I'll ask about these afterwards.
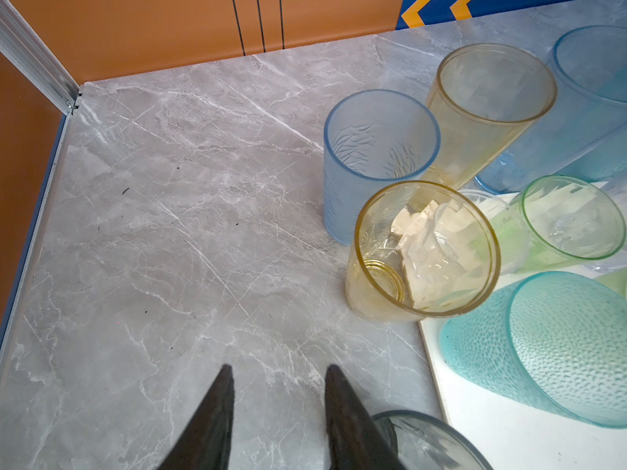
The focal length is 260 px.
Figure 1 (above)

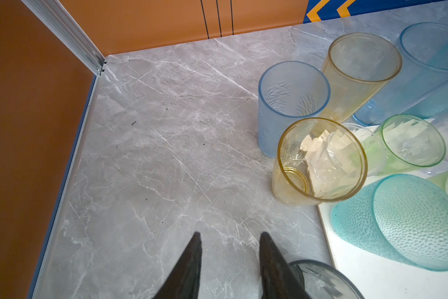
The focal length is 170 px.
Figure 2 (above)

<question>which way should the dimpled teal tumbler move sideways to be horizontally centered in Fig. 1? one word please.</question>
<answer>left</answer>
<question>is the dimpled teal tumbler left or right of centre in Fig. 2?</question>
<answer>right</answer>
